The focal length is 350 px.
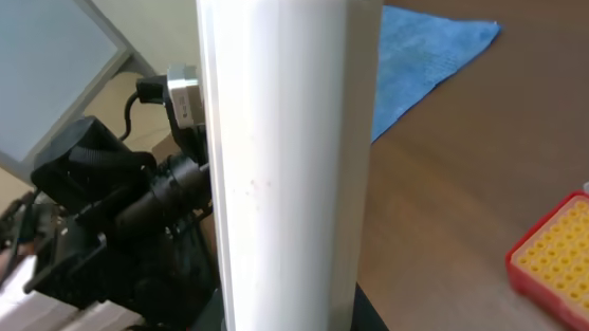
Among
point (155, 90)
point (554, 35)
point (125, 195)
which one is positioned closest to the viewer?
point (155, 90)

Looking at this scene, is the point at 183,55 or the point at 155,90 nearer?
the point at 155,90

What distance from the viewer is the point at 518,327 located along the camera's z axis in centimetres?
29.1

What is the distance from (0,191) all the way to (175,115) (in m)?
1.09

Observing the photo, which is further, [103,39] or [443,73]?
[103,39]

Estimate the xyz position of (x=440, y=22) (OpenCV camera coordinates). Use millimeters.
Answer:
(251, -245, 606)

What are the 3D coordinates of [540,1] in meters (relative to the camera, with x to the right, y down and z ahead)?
(0.363, -0.241, 0.524)

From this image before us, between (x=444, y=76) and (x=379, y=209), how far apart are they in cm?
23.5

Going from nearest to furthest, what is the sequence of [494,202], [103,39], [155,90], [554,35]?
[155,90]
[494,202]
[554,35]
[103,39]

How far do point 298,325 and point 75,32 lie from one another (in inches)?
49.67

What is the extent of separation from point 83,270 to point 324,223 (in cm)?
32.4

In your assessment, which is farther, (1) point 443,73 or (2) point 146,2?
(2) point 146,2

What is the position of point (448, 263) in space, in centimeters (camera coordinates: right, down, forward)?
(15.6, 10.0, 35.0)

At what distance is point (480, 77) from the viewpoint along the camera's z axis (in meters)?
0.49

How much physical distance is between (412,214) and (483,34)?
1.035 ft

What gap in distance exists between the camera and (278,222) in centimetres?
6.2

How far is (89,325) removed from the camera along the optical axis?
0.34 metres

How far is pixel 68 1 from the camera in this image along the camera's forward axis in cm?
102.1

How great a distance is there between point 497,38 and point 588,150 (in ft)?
0.78

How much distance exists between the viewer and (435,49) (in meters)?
0.57

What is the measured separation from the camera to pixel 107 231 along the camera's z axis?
31.3cm

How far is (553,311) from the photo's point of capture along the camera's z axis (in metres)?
0.27

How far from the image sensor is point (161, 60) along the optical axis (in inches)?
67.32
